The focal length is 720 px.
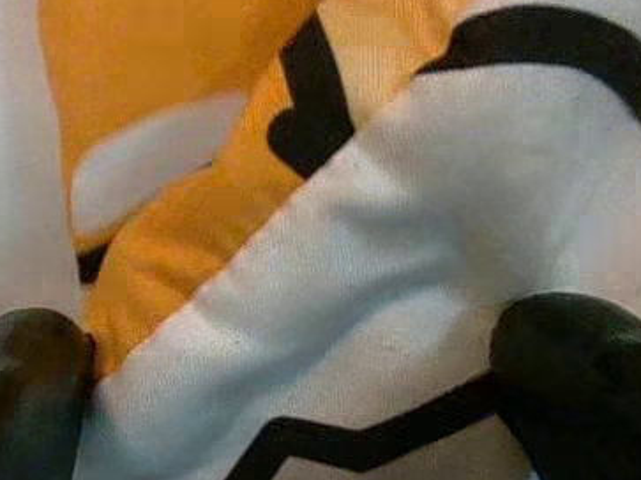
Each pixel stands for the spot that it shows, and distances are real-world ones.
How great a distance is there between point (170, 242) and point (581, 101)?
5.2cm

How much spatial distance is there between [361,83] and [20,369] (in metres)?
0.051

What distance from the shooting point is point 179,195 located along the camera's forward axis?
91 mm

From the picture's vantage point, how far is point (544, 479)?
0.098 m

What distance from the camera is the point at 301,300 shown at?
90 mm

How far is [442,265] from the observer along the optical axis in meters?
0.094

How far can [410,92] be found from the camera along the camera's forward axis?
82 mm

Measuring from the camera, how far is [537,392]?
0.095 meters

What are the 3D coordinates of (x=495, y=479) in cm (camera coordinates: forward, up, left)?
(10.3, -3.5, -2.5)

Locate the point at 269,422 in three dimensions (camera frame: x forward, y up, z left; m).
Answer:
(0.098, -0.026, 0.007)

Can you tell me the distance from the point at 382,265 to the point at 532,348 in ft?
0.076

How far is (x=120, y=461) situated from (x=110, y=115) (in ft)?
0.167

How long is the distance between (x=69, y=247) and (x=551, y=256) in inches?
3.05

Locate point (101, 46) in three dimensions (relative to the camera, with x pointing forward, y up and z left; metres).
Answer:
(0.103, 0.028, 0.032)

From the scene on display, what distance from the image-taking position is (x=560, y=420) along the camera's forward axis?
0.091 meters

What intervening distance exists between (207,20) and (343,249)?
3.9 centimetres

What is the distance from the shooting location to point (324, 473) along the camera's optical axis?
0.101 metres

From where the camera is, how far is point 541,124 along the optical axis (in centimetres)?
8.5
